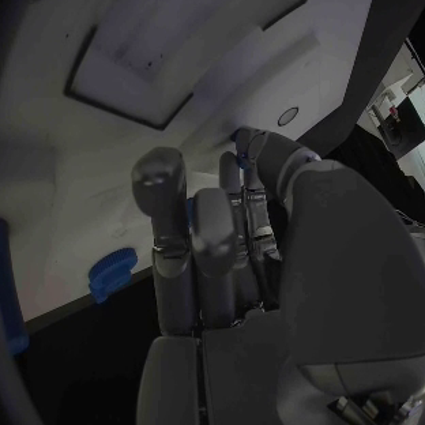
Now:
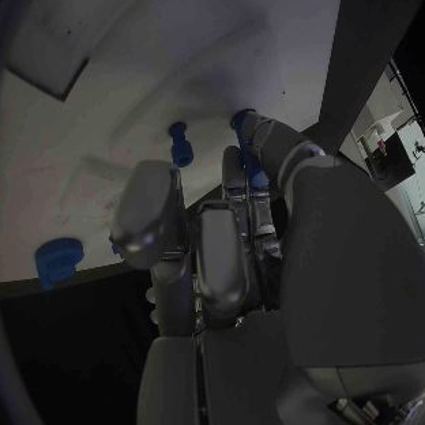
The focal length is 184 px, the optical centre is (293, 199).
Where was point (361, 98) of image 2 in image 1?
[379, 78]
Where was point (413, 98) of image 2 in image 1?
[423, 61]
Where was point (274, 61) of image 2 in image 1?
[317, 68]
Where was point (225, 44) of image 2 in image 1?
[284, 62]
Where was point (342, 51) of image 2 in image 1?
[367, 46]
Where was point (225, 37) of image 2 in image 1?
[284, 56]
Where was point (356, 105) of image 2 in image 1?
[374, 84]
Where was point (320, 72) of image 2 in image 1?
[349, 67]
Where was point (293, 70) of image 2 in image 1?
[329, 70]
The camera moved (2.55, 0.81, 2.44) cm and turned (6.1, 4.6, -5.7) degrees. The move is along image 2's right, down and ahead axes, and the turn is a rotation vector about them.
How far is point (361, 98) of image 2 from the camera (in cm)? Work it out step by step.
Match in image 1: (379, 78)
Lens distortion: too large to triangulate
Depth ≈ 24.6 cm
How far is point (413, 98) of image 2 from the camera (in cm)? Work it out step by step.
Match in image 1: (423, 61)
Lens distortion: too large to triangulate
Depth ≈ 101.2 cm
